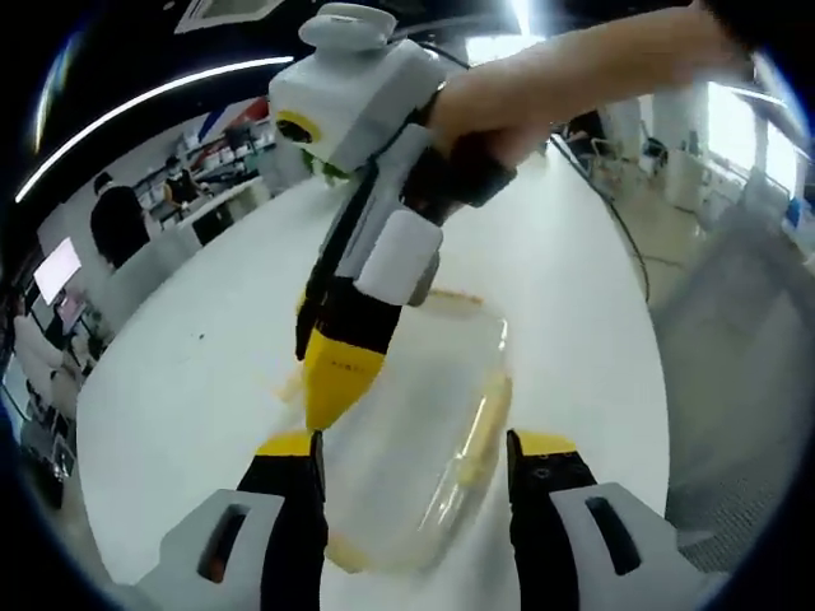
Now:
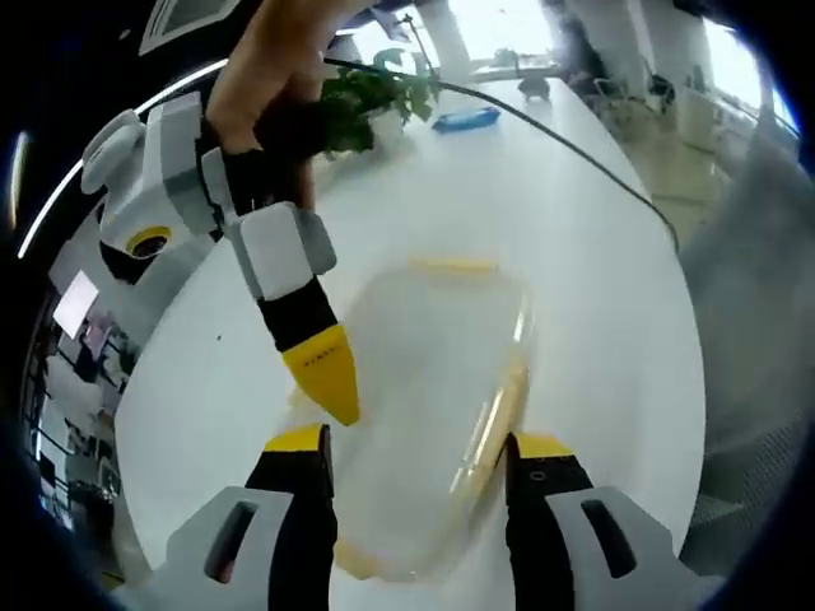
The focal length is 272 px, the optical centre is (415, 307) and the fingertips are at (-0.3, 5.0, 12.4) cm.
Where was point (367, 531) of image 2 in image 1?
[351, 528]
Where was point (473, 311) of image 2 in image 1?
[458, 336]
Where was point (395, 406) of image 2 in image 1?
[384, 414]
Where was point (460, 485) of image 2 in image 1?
[447, 485]
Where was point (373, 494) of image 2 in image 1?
[359, 493]
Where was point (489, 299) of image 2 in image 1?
[473, 328]
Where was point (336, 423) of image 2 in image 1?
[326, 428]
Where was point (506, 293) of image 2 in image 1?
[488, 324]
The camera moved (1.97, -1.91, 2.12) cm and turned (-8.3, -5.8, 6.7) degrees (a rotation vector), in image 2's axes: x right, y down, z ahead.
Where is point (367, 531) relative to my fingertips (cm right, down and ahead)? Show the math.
Match in image 1: (351, 528)
Lens distortion: significant, but it mostly cancels in the depth
Without the rotation = (351, 528) rotated by (8.3, 5.8, -6.7) degrees = (405, 470)
Parallax in y = 470 - 531 = -61 px
Pixels from centre = 470 - 307 = 163 px
Depth = (focal length * move down - pixels from centre * move ahead) / parallax = (272 * (-1.91) - 163 * 2.12) / (-61) = (-519.52 - 345.56) / (-61) = -865.08 / (-61) = 14.2 cm
Right of the camera ≈ -3.4 cm
Down from the camera ≈ 16.1 cm
From the fingertips = (right, down, depth) - fingertips = (-3.4, 16.1, 14.2) - (-0.3, 5.0, 12.4) = (-3.1, 11.1, 1.8) cm
Would closing now pinch that exact spot? no
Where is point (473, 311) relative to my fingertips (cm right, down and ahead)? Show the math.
Match in image 1: (458, 336)
Lens distortion: small
Without the rotation = (458, 336) rotated by (8.3, 5.8, -6.7) degrees = (487, 290)
Parallax in y = 290 - 311 = -21 px
Pixels from centre = 290 - 307 = -17 px
Depth = (focal length * move down - pixels from centre * move ahead) / parallax = (272 * (-1.91) - (-17) * 2.12) / (-21) = (-519.52 - (-36.04)) / (-21) = -483.48 / (-21) = 23.0 cm
Right of the camera = (x - centre x) * depth / focal length = (473 - 415) * 23.0 / 272 = 4.9 cm
Down from the camera = (y - centre y) * depth / focal length = (311 - 307) * 23.0 / 272 = 0.3 cm
From the fingertips = (right, down, depth) - fingertips = (4.9, 0.3, 23.0) - (-0.3, 5.0, 12.4) = (5.2, -4.7, 10.6) cm
Would closing now pinch that exact spot? no
